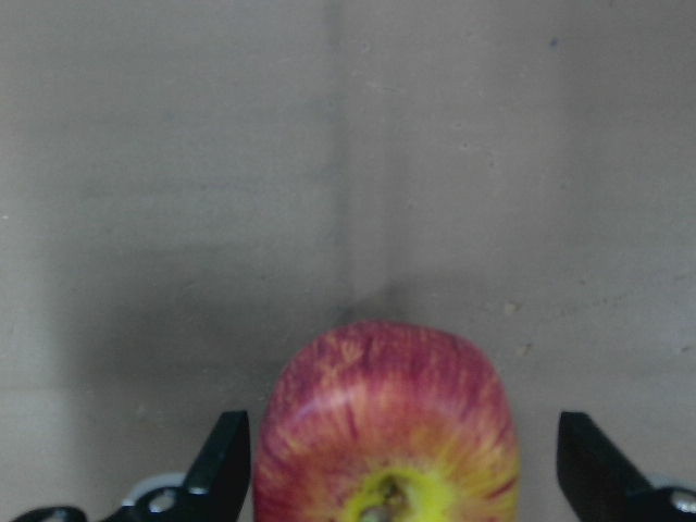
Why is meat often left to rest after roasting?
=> Resting helps the meat keep more of its juices when it is cut.
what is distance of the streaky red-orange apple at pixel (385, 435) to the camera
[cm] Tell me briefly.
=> From the lens, the streaky red-orange apple at pixel (385, 435) is about 10.4 centimetres away.
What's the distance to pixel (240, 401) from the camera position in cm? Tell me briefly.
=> The camera sees pixel (240, 401) at a depth of 16.2 centimetres.
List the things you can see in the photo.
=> An apple, two black gripper fingers, a grey surface
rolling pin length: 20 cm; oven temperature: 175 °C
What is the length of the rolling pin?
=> 20 cm
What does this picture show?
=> A red and yellow apple sits on a plain grey surface between the two black fingers of a gripper.
